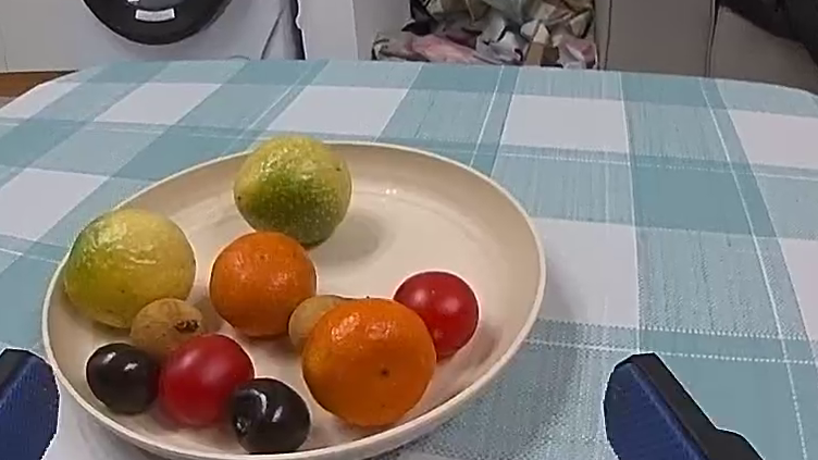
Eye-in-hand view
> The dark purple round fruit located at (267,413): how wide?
2.4 cm
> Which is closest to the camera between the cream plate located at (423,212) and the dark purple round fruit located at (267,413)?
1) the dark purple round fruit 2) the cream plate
1)
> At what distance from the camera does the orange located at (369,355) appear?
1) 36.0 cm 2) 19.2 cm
2)
